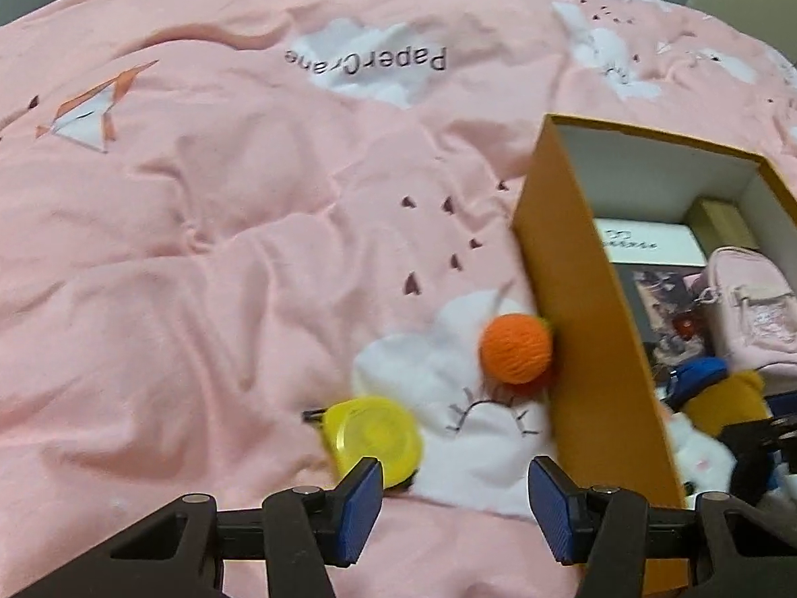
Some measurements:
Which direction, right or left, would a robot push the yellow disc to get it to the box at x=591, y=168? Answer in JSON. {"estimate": "right"}
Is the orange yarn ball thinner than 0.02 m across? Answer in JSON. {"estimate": false}
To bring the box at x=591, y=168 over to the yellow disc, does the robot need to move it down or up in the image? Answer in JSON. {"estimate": "down"}
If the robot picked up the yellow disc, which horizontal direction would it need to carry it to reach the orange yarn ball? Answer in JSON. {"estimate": "right"}
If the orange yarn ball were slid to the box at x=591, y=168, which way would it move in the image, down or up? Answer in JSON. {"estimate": "up"}
